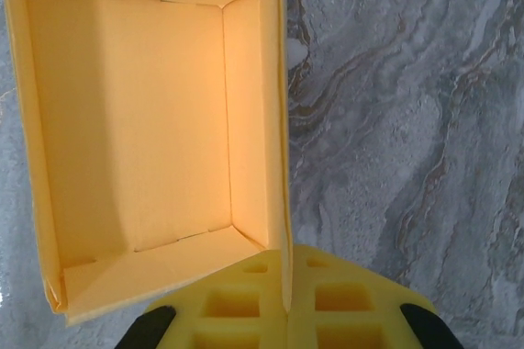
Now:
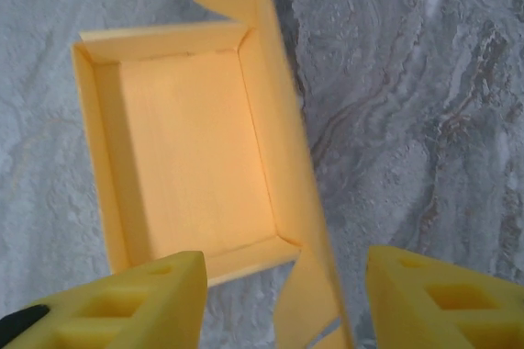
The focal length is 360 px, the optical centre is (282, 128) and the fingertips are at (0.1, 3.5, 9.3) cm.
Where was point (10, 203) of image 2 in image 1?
out of view
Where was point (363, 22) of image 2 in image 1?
out of view
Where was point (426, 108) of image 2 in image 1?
[443, 60]
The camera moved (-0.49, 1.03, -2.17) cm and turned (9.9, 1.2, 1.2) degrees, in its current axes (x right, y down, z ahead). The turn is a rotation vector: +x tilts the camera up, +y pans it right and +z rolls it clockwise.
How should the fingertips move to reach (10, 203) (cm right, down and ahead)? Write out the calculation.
In image 1: out of view, so can't triangulate
Depth by eye: about 20.8 cm
Right of the camera: about -15.9 cm
Down from the camera: about 4.4 cm
From the fingertips = (right, down, depth) - fingertips = (-15.9, 4.4, 20.8) - (0.1, 3.5, 9.3) = (-16.0, 0.9, 11.5) cm
Would the fingertips close on that exact spot? no
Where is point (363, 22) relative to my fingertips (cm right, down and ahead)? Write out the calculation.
In image 1: out of view, so can't triangulate
Depth by eye: about 30.9 cm
Right of the camera: about 7.1 cm
Down from the camera: about -9.2 cm
From the fingertips = (right, down, depth) - fingertips = (7.1, -9.2, 30.9) - (0.1, 3.5, 9.3) = (7.0, -12.7, 21.6) cm
Would the fingertips close on that exact spot? no
